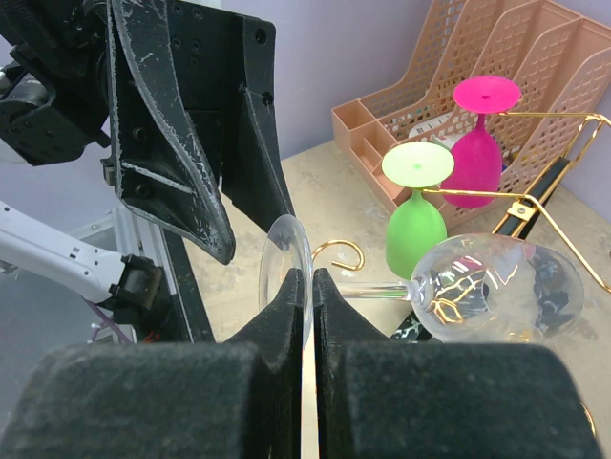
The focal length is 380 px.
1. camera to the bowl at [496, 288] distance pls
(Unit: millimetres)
199mm
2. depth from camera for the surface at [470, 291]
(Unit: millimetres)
200mm
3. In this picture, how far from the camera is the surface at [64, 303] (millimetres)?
688mm
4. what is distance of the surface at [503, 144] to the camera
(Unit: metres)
0.718m
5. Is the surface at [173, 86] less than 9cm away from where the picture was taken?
no
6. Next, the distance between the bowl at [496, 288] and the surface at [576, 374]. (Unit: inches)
17.9in
